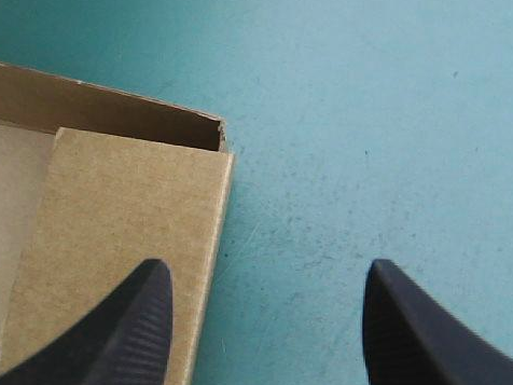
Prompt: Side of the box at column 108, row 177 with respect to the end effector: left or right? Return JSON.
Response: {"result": "left"}

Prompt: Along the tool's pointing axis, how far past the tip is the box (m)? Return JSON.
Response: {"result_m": 0.11}

